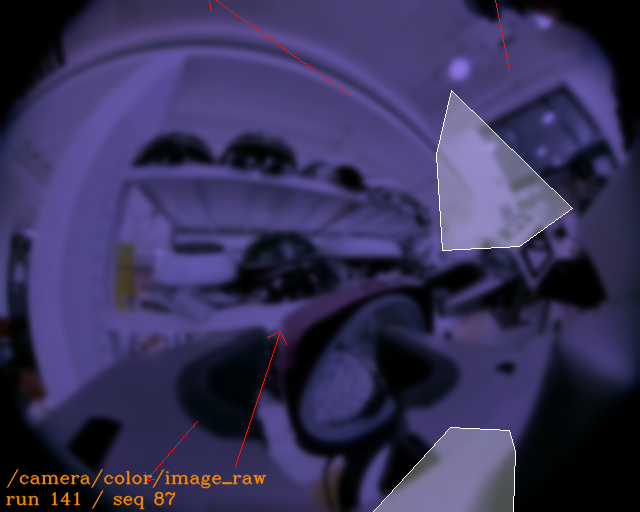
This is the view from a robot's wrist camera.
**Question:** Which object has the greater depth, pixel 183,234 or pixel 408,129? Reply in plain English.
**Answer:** That would be pixel 408,129.

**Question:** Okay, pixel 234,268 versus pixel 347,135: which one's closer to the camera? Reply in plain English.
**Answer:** Pixel 234,268 sits closer.

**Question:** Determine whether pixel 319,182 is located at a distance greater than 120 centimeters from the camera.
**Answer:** no

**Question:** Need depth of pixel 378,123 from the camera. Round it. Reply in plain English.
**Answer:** Depth: 99 centimeters.

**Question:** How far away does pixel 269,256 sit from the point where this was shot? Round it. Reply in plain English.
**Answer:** Roughly 43 centimeters.

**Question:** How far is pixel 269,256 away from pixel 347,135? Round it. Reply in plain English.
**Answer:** About 159 centimeters apart.

